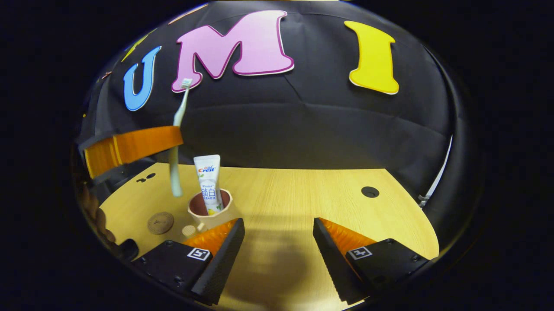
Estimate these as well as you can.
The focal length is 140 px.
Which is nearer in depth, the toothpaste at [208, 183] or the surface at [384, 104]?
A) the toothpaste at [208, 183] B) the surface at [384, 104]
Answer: A
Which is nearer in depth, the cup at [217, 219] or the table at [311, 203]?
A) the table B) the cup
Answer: B
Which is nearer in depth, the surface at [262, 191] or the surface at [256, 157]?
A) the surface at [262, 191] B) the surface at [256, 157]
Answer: A
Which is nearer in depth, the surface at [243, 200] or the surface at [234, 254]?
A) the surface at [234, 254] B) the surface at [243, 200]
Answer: A
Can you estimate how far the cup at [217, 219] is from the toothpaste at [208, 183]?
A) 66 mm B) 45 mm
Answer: A
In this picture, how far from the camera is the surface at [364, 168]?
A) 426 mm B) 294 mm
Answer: A
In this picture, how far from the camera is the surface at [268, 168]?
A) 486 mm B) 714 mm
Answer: A
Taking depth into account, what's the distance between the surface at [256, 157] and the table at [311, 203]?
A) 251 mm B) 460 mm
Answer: A
